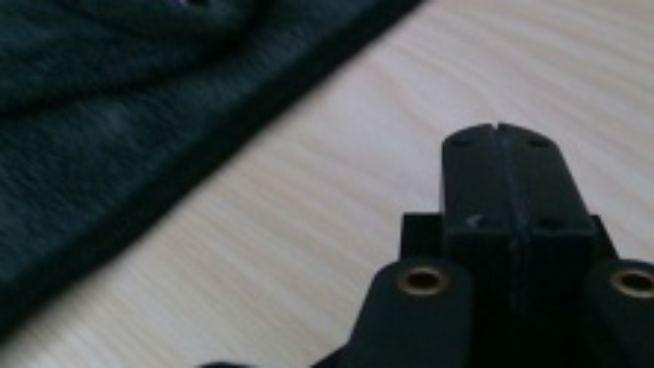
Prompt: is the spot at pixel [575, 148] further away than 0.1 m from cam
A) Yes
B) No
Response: A

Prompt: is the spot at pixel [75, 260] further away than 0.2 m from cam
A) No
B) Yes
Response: A

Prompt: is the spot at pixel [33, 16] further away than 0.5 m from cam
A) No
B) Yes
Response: A

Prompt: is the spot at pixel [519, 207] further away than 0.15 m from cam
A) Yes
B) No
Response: B

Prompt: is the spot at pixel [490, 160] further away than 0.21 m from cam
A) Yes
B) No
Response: B

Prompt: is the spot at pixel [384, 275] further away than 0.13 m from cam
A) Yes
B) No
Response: B

